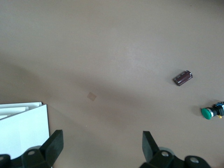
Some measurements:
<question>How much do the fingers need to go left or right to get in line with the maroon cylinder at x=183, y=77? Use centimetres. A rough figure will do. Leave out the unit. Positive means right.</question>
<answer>24</answer>
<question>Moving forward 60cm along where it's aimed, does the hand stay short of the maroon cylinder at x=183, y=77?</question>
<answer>no</answer>
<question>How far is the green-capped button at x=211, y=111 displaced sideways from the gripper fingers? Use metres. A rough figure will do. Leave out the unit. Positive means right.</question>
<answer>0.33</answer>
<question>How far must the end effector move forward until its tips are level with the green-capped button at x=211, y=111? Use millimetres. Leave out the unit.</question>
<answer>261</answer>
